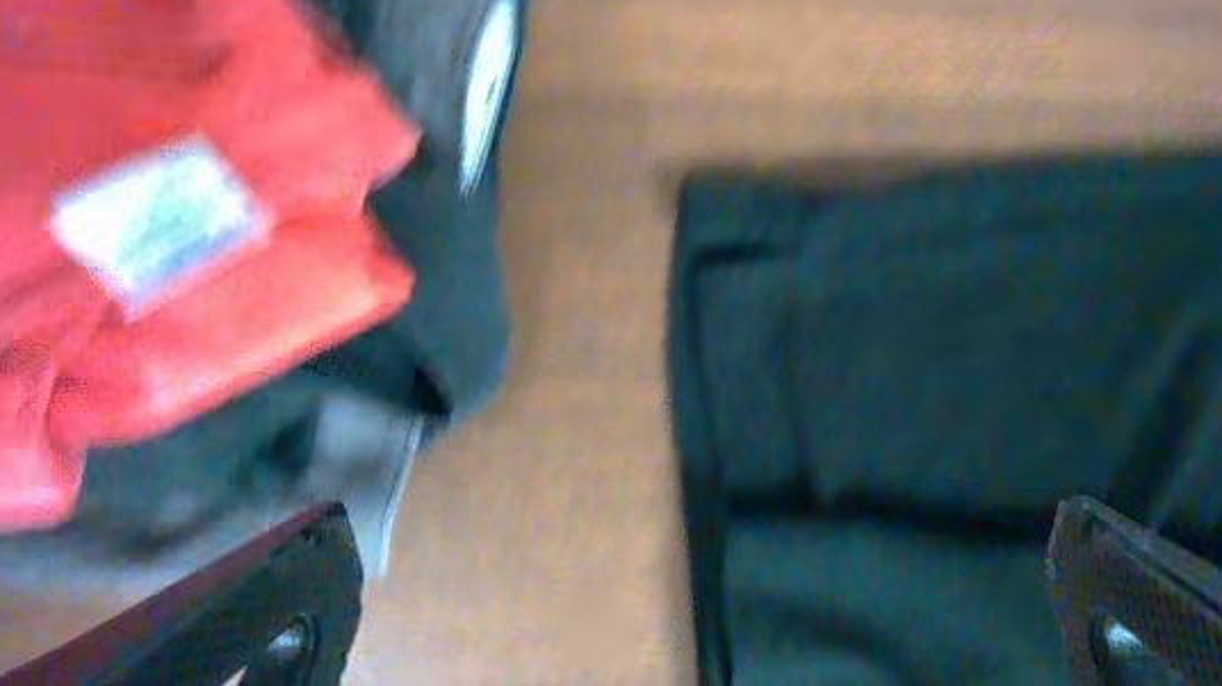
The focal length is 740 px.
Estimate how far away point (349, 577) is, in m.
0.094
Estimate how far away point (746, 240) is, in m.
0.298
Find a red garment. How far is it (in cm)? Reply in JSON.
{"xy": [151, 46], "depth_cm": 18.4}
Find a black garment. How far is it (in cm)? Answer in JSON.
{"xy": [983, 343], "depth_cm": 30.3}
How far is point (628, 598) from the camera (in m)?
0.287
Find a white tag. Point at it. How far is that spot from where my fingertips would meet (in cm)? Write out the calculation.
Where the fingertips would meet: at (702, 538), depth ≈ 9.5 cm
White tag: at (151, 219), depth ≈ 17.2 cm
Ahead = object depth - fingertip depth = 17.2 - 9.5 = 7.7 cm
Right of the fingertips ≈ -13.0 cm
Down from the fingertips ≈ -4.7 cm
Straight-line distance = √(ahead² + right² + down²) = √(7.7² + (-13.0)² + (-4.7)²) = 15.8 cm
